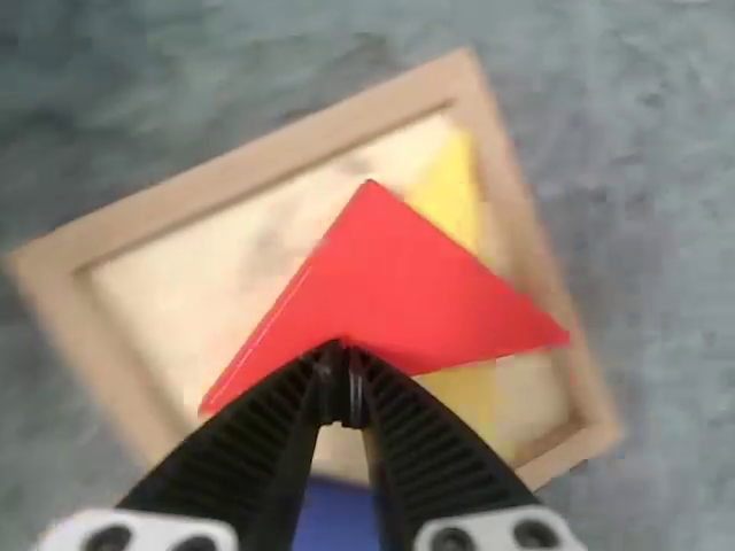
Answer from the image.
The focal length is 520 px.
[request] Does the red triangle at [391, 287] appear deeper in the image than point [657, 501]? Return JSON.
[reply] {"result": false}
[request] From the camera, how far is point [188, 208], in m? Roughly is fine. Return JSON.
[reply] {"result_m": 0.12}
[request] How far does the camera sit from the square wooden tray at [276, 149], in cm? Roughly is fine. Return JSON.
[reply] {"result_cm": 13}
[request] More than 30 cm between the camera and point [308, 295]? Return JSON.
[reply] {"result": false}
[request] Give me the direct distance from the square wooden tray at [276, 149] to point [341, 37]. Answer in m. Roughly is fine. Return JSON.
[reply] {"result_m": 0.03}
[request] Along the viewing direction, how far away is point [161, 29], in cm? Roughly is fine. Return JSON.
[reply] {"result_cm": 12}
